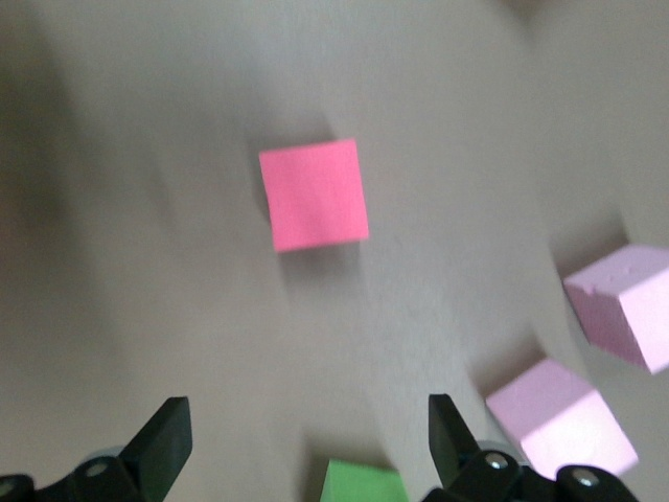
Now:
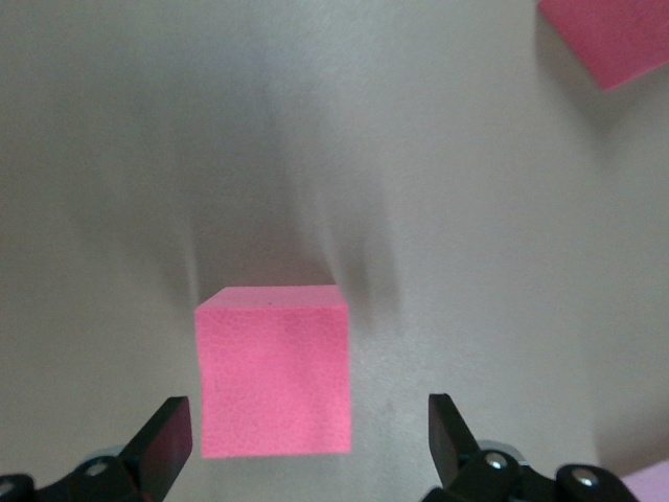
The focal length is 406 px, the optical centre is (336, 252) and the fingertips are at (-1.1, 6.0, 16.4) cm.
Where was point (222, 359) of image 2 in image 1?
[280, 186]
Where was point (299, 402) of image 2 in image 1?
[331, 208]
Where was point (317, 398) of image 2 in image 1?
[342, 202]
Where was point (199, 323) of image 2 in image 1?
[263, 163]
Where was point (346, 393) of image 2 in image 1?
[360, 197]
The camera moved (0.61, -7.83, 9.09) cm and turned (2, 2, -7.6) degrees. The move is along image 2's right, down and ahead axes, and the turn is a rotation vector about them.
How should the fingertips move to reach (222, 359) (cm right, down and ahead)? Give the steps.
Match in image 1: (280, 186)
Lens distortion: small
With the camera's turn undone = (280, 186) rotated by (-2, -2, 7.6) degrees = (274, 192)
Disparity in y = 192 - 359 = -167 px
Pixels from centre = 192 - 252 = -60 px
Depth = (focal length × move down - pixels from centre × move ahead) / disparity = (406 × (-7.83) - (-60) × 9.09) / (-167) = (-3178.98 - (-545.4)) / (-167) = -2633.58 / (-167) = 15.8 cm
Right of the camera = (x - centre x) × depth / focal length = (222 - 336) × 15.8 / 406 = -4.4 cm
Down from the camera = (y - centre y) × depth / focal length = (359 - 252) × 15.8 / 406 = 4.2 cm
From the fingertips = (right, down, depth) - fingertips = (-4.4, 4.2, 15.8) - (-1.1, 6.0, 16.4) = (-3.3, -1.8, -0.6) cm
If I closed now, would that point be between the fingertips? no
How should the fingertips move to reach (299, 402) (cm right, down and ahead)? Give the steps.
Match in image 1: (331, 208)
Lens distortion: small
With the camera's turn undone = (331, 208) rotated by (-2, -2, 7.6) degrees = (322, 221)
Disparity in y = 221 - 402 = -181 px
Pixels from centre = 221 - 252 = -31 px
Depth = (focal length × move down - pixels from centre × move ahead) / disparity = (406 × (-7.83) - (-31) × 9.09) / (-181) = (-3178.98 - (-281.79)) / (-181) = -2897.19 / (-181) = 16.0 cm
Right of the camera = (x - centre x) × depth / focal length = (299 - 336) × 16.0 / 406 = -1.5 cm
Down from the camera = (y - centre y) × depth / focal length = (402 - 252) × 16.0 / 406 = 5.9 cm
From the fingertips = (right, down, depth) - fingertips = (-1.5, 5.9, 16.0) - (-1.1, 6.0, 16.4) = (-0.4, -0.1, -0.4) cm
If I closed now, would that point be between the fingertips? yes
